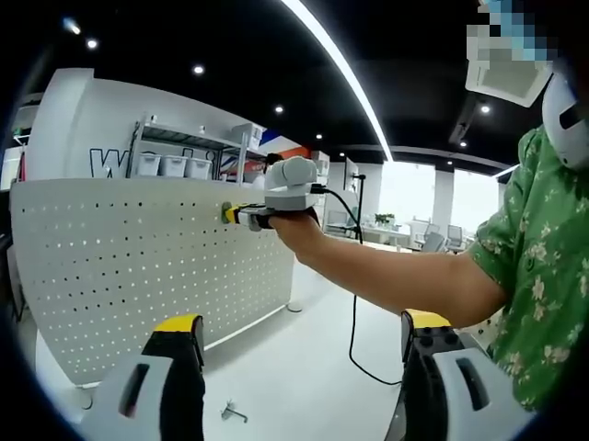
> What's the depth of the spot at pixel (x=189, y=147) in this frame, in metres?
2.371
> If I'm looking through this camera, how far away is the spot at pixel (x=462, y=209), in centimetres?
423.2
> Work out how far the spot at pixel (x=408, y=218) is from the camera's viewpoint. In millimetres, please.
5253
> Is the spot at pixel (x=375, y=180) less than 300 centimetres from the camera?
nope
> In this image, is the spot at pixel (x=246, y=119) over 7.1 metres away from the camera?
nope
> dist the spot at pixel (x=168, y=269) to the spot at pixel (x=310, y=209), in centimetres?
26.4
